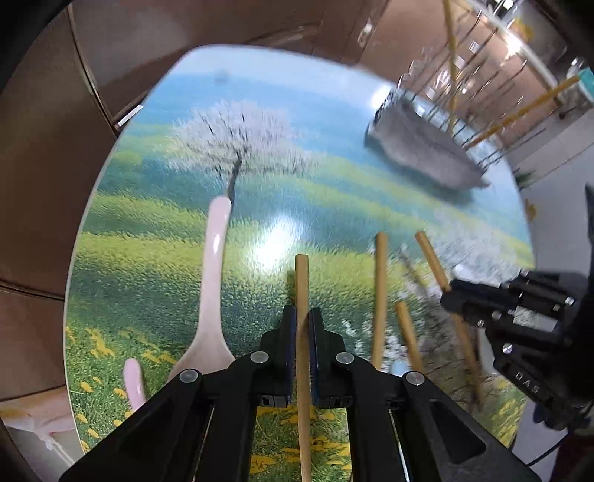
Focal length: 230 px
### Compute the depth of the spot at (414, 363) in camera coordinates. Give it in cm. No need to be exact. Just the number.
15

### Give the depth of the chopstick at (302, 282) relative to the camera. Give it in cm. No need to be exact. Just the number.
14

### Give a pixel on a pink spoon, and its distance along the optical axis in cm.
(214, 282), 13 cm

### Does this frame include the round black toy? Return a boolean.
False

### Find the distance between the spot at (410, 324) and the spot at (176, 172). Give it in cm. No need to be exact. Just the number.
22

